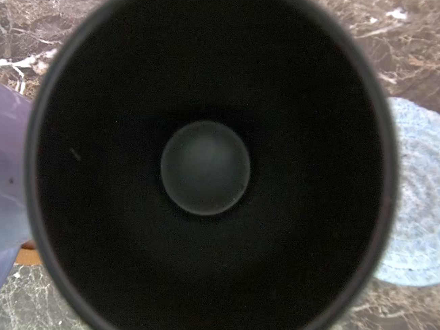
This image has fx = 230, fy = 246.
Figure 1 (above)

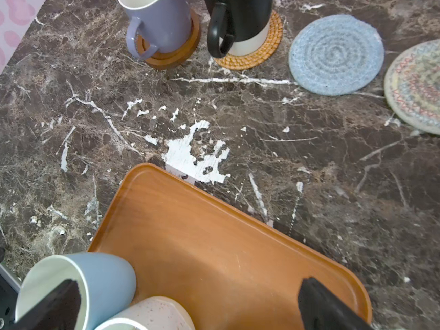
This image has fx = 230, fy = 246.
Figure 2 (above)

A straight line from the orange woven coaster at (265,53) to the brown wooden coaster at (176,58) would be 13.1 cm long.
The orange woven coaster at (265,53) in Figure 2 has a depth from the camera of 32.9 cm.
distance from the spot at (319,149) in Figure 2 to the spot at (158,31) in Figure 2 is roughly 25.6 cm
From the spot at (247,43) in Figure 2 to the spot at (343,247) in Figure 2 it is 25.3 cm.
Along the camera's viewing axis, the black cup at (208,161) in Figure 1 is 14.3 cm out.
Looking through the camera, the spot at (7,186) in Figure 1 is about 8.0 cm away.
